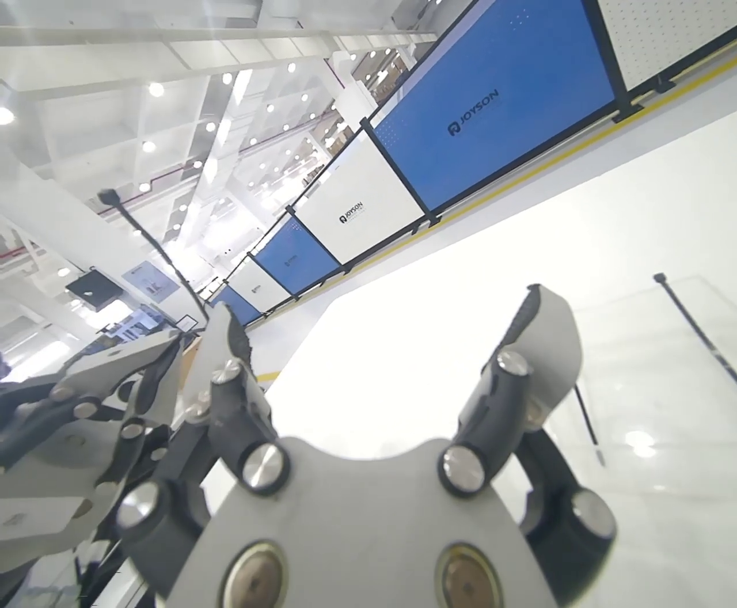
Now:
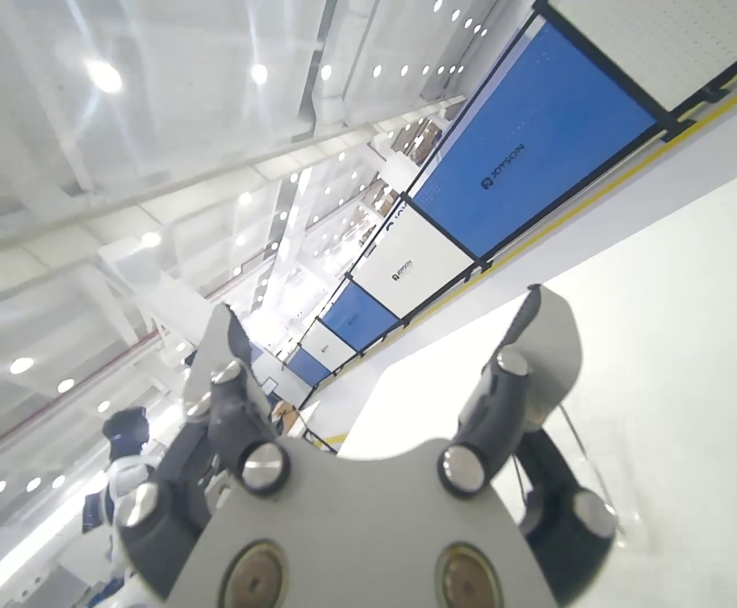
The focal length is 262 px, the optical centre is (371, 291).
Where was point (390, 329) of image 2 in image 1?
[330, 274]
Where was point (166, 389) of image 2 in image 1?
[46, 321]
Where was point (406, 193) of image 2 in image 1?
[368, 121]
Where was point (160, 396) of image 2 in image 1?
[37, 329]
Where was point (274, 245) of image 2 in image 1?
[197, 163]
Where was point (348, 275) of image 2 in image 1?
[289, 209]
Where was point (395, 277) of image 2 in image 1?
[342, 219]
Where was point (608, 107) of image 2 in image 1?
[581, 71]
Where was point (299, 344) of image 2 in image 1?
[226, 281]
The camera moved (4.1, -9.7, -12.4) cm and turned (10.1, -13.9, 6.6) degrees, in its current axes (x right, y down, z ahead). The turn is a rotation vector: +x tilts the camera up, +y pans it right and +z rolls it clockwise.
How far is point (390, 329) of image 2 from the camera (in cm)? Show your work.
In image 1: (330, 274)
Lens distortion: small
Without the rotation = (330, 274) rotated by (-10.1, 13.9, -6.6) degrees = (395, 322)
Disparity in y = 322 - 329 = -7 px, too small to triangulate
Estimated depth ≈ 353.8 cm
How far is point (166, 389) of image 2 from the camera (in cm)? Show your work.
In image 1: (46, 321)
Lens distortion: too large to triangulate
Estimated depth ≈ 564.7 cm
